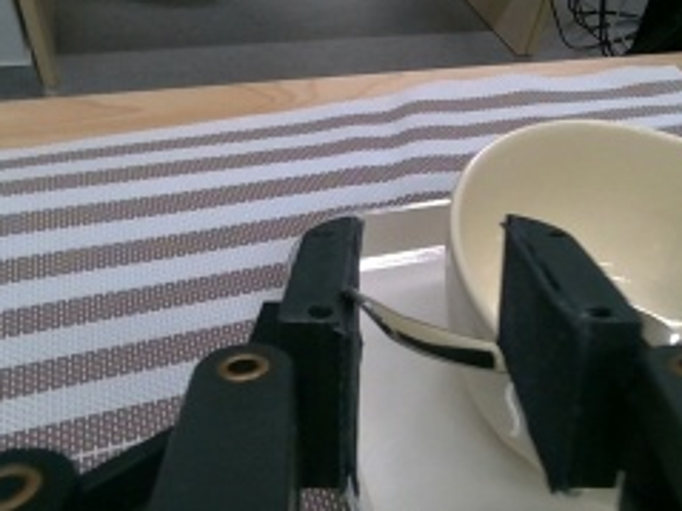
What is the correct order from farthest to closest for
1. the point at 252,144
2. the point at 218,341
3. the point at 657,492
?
the point at 252,144
the point at 218,341
the point at 657,492

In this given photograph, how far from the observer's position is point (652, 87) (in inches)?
13.97

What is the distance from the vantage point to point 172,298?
0.215m

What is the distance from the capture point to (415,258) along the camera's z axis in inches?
9.34

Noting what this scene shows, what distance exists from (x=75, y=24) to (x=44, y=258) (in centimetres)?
136.6

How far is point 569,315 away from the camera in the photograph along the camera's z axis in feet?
0.246

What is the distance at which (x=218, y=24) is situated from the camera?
145.1cm

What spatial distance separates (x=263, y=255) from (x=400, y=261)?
0.169 ft

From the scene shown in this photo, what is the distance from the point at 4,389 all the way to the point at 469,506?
139 mm

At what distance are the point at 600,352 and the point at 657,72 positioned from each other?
1.181ft

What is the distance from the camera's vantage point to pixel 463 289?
138mm

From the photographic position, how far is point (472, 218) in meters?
0.174

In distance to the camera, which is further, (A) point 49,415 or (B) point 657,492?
(A) point 49,415

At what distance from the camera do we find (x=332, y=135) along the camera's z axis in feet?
0.948

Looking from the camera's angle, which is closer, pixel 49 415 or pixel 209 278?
pixel 49 415

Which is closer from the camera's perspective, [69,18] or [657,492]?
[657,492]

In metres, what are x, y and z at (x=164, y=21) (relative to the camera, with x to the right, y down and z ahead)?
(-0.411, -0.547, 1.434)

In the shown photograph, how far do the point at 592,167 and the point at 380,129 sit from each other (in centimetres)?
12.1

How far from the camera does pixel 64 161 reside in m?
0.260

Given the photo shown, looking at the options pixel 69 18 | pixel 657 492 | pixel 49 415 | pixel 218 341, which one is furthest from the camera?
pixel 69 18

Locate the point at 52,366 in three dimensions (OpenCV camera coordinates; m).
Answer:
(-0.088, 0.034, 0.193)

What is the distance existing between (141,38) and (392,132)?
1.253 m

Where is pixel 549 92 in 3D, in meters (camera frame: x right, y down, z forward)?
(0.116, -0.091, 0.336)
